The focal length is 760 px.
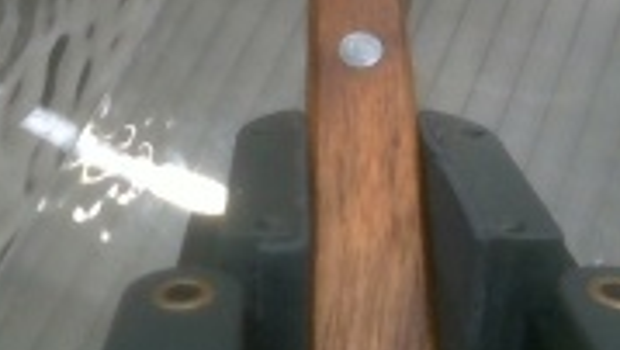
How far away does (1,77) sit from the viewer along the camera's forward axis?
0.152 meters

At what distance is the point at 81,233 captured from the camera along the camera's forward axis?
0.192m

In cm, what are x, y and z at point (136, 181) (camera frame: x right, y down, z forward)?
(-4.5, 0.2, 19.6)

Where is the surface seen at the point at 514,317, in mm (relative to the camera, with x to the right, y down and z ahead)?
(19, 13, 74)

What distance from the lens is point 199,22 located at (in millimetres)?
211

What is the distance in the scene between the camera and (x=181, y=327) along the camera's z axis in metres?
0.065

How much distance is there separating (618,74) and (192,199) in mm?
121

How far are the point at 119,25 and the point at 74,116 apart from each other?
2.6 cm

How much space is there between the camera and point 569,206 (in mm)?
196

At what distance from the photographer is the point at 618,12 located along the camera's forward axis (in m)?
0.215

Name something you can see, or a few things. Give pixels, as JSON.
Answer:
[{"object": "fork", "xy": [358, 102]}]

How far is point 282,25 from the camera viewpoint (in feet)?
0.694

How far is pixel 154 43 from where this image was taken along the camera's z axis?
209 millimetres

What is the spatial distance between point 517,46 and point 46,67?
4.97 inches
